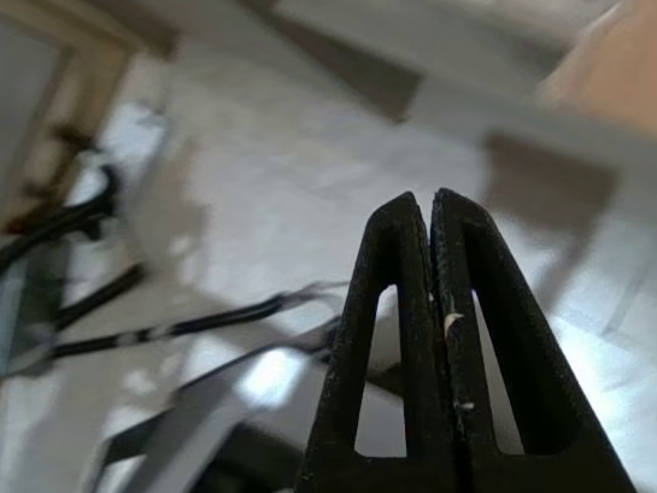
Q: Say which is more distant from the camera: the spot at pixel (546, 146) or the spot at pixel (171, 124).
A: The spot at pixel (171, 124)
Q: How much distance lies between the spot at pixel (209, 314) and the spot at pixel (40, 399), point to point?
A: 35.3 cm
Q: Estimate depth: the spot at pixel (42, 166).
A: 123.6 cm
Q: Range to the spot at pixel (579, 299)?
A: 99.5 cm
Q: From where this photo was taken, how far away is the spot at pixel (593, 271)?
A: 98.8 cm
